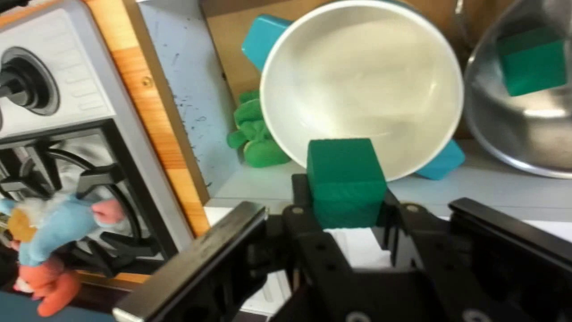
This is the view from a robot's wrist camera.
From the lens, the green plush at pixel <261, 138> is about 11 inches away.
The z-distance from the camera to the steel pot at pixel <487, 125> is 8 inches.
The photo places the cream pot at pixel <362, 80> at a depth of 10 inches.
